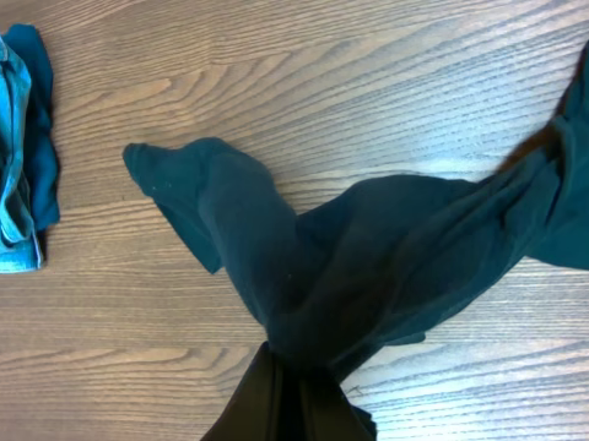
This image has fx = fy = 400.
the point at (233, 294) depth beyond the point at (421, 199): 6.3 cm
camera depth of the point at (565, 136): 30.6 cm
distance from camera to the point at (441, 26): 34.6 cm
